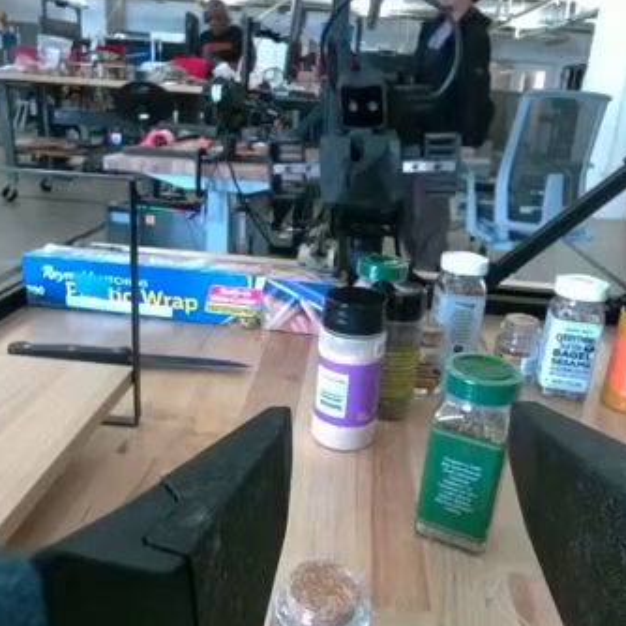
### Suppose the image is cut down the middle and the two halves trade places. Would the spice jar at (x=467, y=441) then sit in the right-hand half?
No.

### Dragging the spice jar to the right in the image: toward the centre or away from the centre?
Away from the centre.

